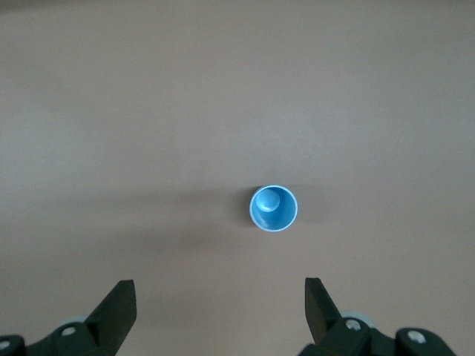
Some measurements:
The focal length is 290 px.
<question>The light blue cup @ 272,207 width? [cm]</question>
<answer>roughly 8.9 centimeters</answer>
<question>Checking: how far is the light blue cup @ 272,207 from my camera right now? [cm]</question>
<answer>57.9 centimeters or so.</answer>
